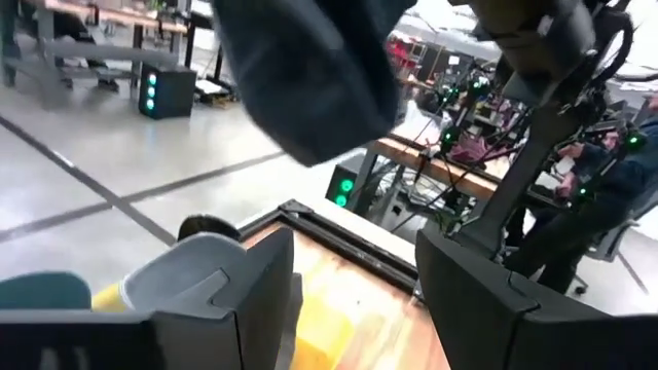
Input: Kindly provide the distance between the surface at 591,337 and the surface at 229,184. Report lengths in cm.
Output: My estimate is 262.9 centimeters.
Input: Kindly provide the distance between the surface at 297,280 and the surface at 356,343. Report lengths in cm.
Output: My estimate is 14.3 centimeters.
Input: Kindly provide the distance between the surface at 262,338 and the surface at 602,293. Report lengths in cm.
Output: My estimate is 346.7 centimeters.
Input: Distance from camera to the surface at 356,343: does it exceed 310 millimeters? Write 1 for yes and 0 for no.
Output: 1
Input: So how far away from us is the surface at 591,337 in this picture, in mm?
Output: Somewhere near 45 millimeters.
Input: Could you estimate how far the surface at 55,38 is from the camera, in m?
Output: Depth: 2.513 meters.
